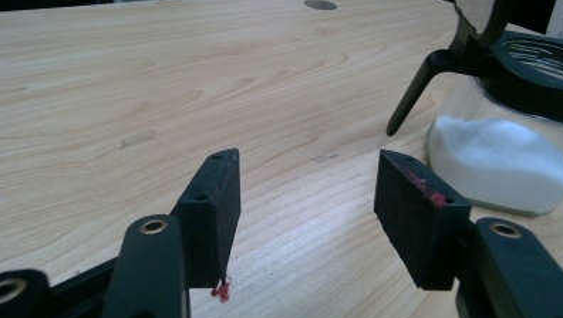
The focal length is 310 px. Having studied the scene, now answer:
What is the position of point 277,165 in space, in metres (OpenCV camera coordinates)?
(-0.002, 0.004, 0.198)

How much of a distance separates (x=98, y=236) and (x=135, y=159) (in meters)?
0.055

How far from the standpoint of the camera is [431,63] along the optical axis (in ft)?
0.554

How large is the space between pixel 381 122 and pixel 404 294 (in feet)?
0.456

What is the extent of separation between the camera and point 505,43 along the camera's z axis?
0.173 metres

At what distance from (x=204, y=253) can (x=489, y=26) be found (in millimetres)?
141

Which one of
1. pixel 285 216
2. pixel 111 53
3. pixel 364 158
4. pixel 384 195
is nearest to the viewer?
pixel 384 195

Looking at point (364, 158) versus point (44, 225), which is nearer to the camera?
point (44, 225)

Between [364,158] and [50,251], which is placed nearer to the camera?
[50,251]

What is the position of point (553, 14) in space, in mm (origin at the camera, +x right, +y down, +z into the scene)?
(243, -129, 275)

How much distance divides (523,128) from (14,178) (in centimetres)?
27.0

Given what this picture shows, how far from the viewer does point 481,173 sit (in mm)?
177

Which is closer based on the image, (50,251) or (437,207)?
(437,207)

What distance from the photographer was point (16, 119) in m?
0.205

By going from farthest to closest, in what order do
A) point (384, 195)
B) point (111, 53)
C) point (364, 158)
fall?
point (111, 53) > point (364, 158) > point (384, 195)

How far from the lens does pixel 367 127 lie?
0.239 meters

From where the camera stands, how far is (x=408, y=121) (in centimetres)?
25.1

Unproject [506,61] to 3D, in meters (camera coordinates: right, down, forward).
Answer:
(0.108, -0.047, 0.148)

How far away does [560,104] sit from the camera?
0.136m

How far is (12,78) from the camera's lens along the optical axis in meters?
0.239

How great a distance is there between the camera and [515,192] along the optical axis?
0.177 m

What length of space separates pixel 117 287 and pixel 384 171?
0.077 meters
